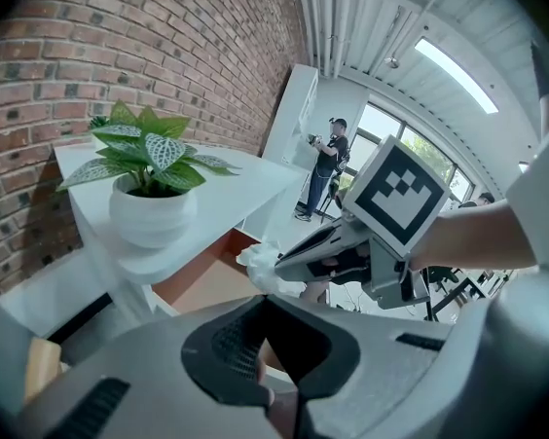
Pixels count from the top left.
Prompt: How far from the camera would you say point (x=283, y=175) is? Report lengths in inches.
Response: around 28.3 inches

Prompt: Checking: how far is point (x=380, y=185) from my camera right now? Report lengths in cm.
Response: around 9.1 centimeters

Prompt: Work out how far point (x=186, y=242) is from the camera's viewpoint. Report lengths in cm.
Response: around 10.5 centimeters

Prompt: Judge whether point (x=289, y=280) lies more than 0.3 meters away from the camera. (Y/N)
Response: N

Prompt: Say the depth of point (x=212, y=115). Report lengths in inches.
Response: around 30.1 inches

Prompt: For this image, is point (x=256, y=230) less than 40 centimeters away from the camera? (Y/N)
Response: N

